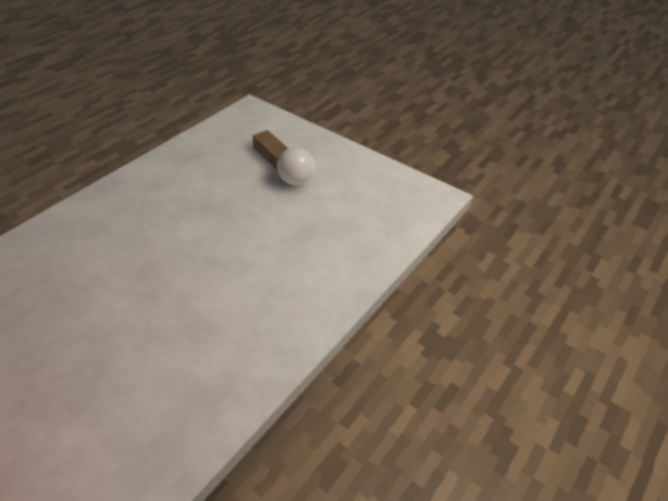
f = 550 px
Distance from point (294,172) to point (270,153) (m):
0.092
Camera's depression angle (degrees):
45
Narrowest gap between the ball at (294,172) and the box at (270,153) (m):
0.014
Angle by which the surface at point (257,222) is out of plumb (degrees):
90
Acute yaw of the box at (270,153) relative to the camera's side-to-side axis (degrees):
54
